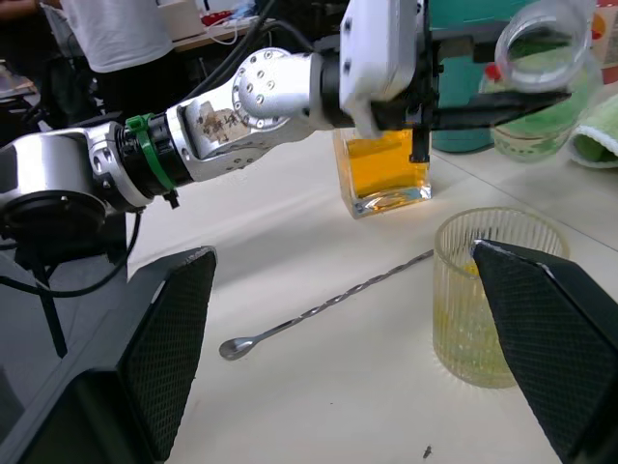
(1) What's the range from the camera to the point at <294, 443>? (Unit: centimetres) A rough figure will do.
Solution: 23 centimeters
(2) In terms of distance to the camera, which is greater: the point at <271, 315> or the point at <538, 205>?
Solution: the point at <538, 205>
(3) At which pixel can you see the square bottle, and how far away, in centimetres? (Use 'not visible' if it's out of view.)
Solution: <381, 170>, 38 centimeters
